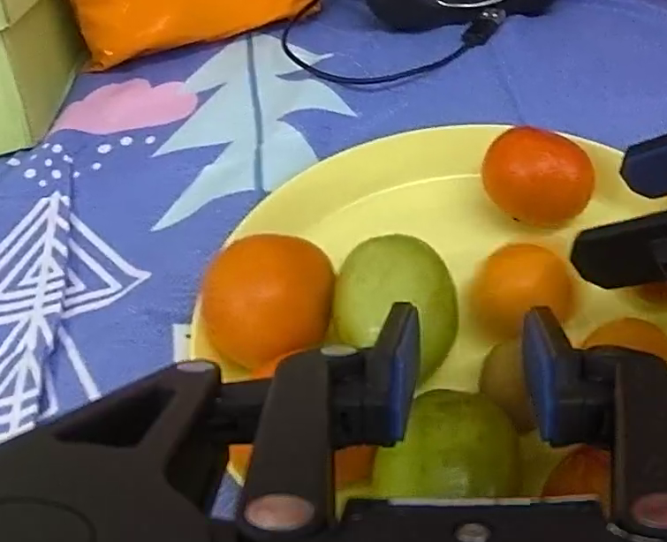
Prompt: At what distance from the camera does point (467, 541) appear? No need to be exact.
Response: 6 cm.

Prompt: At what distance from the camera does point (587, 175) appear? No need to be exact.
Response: 22 cm.

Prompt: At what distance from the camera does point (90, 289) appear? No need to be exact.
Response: 24 cm.

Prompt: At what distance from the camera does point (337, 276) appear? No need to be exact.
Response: 20 cm.

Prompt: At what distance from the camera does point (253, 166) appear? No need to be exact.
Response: 28 cm.

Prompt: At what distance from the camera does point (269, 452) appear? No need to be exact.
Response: 8 cm.

